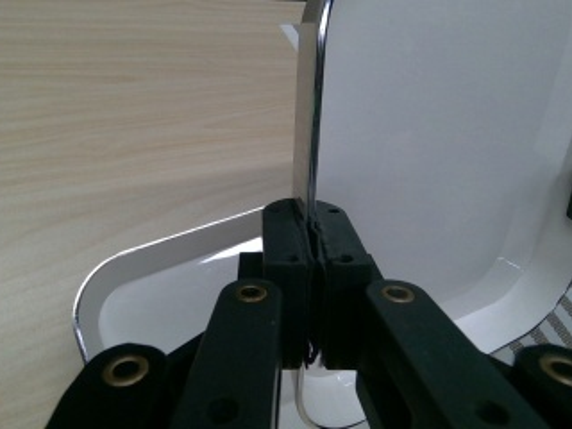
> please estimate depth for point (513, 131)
0.163 m.
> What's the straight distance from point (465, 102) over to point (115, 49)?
0.265 m.
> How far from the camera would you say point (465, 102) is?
0.142 m.
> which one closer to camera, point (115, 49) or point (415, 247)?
Point (415, 247).
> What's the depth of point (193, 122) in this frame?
0.277 m.
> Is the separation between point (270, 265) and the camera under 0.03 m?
No.
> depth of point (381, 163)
0.134 m.
